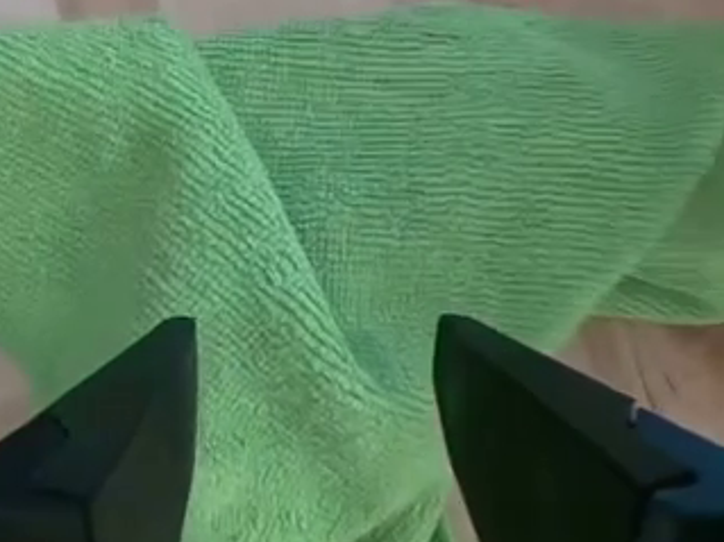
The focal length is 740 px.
[request] How far from the point at [459, 12] is the point at [296, 225]? [inches]
[reply] 2.6 inches
[request] checking depth order, the point at [125, 37] or the point at [459, 12] nearer the camera?
[reply] the point at [125, 37]
[request] Give me the range from the camera to the point at [570, 178]. [inches]
[reply] 6.5 inches
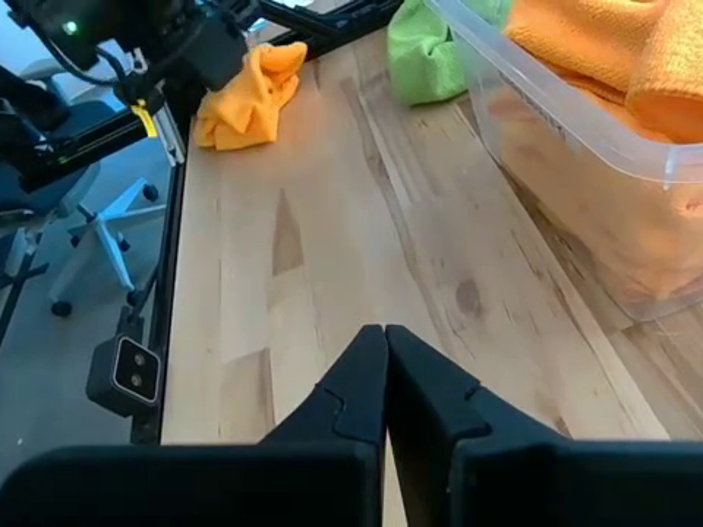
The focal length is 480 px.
[request] How far from the point at [639, 56] is the point at [126, 167]? [inches]
[reply] 91.3 inches
[request] checking depth order, the point at [179, 135] or the point at [24, 267] nearer the camera?
[reply] the point at [179, 135]
[request] Give me the range from the camera to the point at [126, 167]. [inches]
[reply] 85.7 inches
